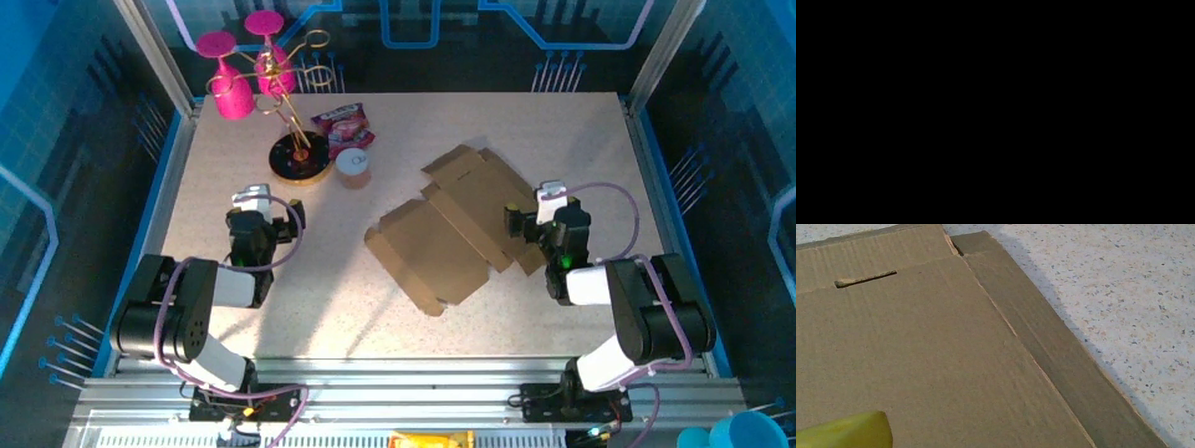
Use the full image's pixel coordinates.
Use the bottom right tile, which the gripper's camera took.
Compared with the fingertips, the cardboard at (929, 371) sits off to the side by 2.7 in left.
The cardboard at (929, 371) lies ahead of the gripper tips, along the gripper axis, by 3.3 in.
